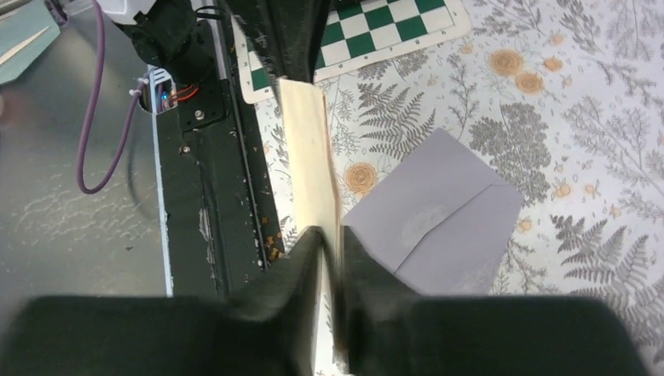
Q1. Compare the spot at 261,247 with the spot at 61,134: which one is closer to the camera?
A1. spot at 261,247

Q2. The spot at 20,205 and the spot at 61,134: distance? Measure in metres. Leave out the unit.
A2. 0.126

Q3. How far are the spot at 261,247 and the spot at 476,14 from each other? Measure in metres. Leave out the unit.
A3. 0.426

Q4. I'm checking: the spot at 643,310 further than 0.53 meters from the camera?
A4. no

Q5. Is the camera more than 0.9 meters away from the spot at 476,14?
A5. no

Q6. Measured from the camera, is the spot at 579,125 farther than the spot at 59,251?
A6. no

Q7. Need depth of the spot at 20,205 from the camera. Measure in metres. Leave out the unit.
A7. 0.561

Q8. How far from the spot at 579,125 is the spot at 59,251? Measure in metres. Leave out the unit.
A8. 0.698

